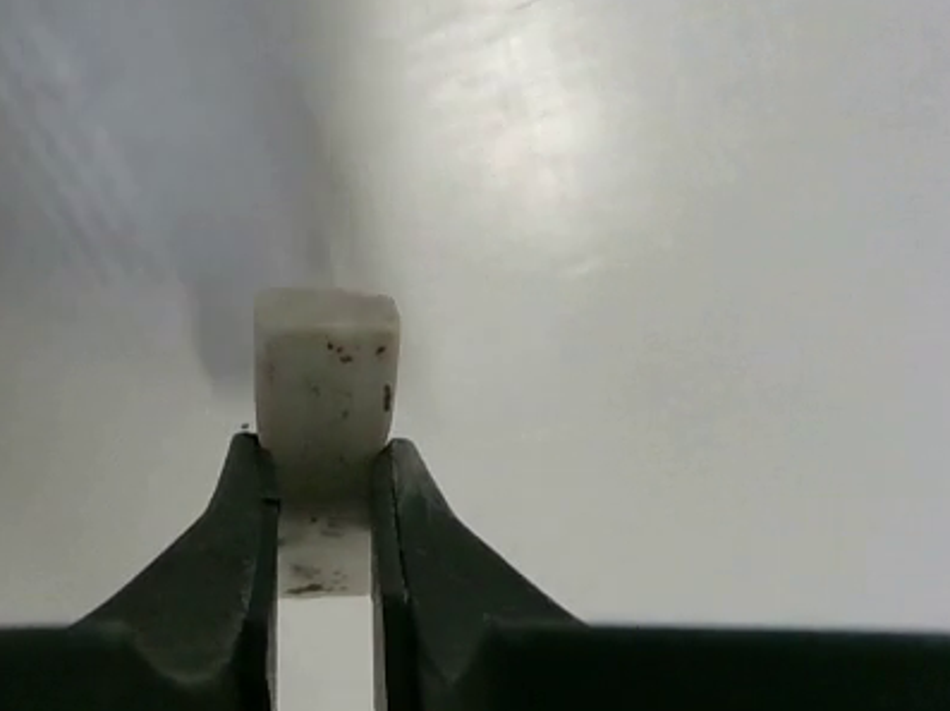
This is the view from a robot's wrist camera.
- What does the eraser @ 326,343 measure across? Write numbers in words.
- Two centimetres.
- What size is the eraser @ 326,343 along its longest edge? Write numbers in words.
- Five centimetres.
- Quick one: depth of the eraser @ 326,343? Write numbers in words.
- Thirteen centimetres.
